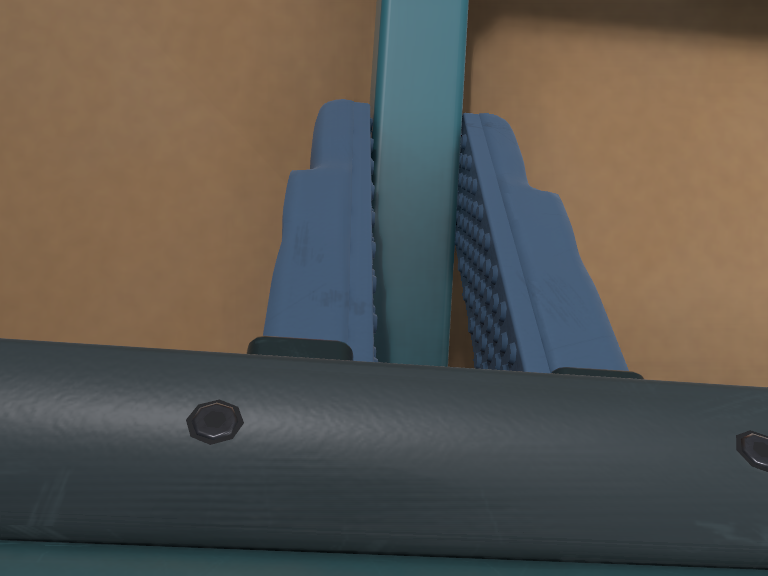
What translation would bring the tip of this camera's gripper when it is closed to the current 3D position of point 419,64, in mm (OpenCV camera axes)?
(2, -15, -11)

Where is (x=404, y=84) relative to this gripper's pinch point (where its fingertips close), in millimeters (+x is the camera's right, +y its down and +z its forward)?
(-2, -11, -11)

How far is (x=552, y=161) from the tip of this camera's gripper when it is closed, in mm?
57

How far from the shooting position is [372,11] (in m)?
0.189

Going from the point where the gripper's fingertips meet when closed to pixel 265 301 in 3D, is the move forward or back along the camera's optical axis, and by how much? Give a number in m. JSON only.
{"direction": "forward", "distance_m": 0.030}

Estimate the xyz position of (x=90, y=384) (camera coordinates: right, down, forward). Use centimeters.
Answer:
(-2.6, 0.9, 6.2)

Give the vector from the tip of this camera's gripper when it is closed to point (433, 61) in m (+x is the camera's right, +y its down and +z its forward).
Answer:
(0.004, -0.015, -0.010)

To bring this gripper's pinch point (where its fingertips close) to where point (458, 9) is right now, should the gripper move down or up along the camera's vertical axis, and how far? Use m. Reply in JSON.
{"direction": "up", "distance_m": 0.027}

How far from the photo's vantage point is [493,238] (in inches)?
4.34

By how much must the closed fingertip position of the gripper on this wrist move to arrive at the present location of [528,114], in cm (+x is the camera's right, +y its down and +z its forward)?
(3.4, -1.8, 4.0)

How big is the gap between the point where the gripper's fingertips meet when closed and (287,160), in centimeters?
4.6

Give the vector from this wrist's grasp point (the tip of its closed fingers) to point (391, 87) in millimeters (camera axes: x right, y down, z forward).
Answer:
(-4, -10, -12)

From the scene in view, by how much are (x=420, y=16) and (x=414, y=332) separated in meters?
0.064

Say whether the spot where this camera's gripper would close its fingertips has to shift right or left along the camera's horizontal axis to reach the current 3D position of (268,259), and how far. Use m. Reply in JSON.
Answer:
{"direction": "left", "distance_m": 0.036}

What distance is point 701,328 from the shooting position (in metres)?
0.188

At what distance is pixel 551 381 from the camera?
0.069 meters

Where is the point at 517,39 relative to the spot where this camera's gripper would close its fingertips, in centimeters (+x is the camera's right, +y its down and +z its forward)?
(3.1, -3.9, 4.2)

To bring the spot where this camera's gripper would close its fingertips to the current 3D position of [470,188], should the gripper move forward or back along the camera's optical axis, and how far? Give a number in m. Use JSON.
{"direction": "back", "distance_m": 0.023}
